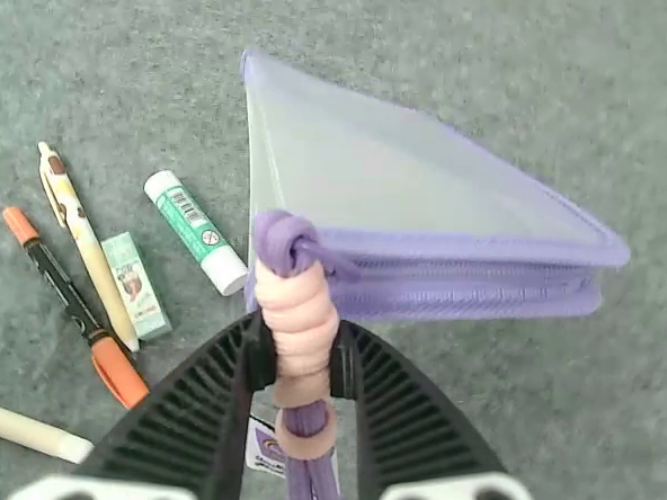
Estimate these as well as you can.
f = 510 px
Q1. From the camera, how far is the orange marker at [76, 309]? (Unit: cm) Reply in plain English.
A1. As far as I can tell, the orange marker at [76, 309] is 27 centimeters from the camera.

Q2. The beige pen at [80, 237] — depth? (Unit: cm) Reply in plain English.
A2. The distance from the camera to the beige pen at [80, 237] comes out to 29 centimeters.

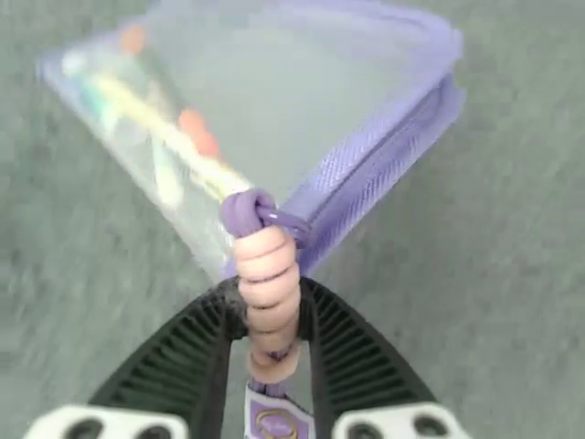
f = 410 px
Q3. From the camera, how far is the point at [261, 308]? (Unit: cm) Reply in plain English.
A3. As far as I can tell, the point at [261, 308] is 11 centimeters from the camera.

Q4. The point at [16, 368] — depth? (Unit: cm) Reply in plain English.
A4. The distance from the camera to the point at [16, 368] comes out to 24 centimeters.

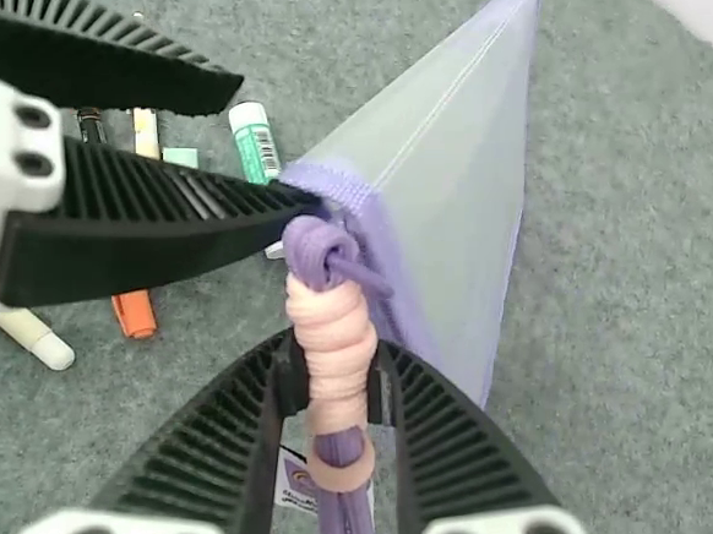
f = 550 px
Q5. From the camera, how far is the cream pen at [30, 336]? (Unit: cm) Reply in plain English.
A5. As far as I can tell, the cream pen at [30, 336] is 25 centimeters from the camera.

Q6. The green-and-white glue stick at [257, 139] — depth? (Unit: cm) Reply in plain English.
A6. The distance from the camera to the green-and-white glue stick at [257, 139] comes out to 29 centimeters.

